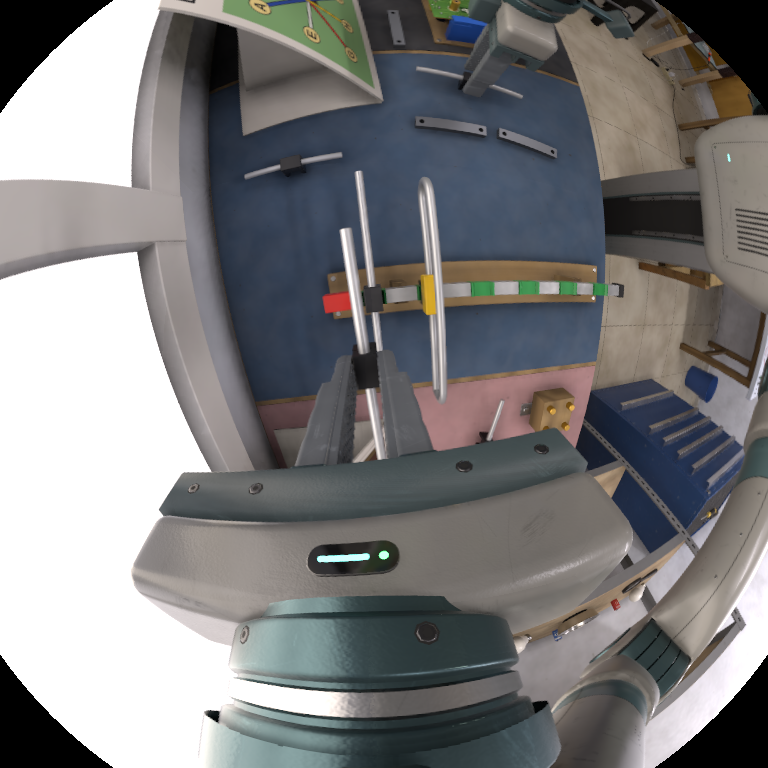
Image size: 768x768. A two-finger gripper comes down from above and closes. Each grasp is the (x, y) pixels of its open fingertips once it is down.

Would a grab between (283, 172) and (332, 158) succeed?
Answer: No

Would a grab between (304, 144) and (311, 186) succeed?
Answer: Yes

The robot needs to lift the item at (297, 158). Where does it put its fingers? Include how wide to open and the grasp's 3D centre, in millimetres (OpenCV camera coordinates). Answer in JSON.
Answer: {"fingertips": [[295, 146], [301, 189]], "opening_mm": 66, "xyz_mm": [-108, -273, 272]}

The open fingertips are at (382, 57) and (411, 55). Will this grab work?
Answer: No

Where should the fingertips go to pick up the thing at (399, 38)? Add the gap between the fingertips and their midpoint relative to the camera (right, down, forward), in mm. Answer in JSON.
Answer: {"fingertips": [[381, 30], [407, 30]], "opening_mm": 38, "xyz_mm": [16, -514, 170]}

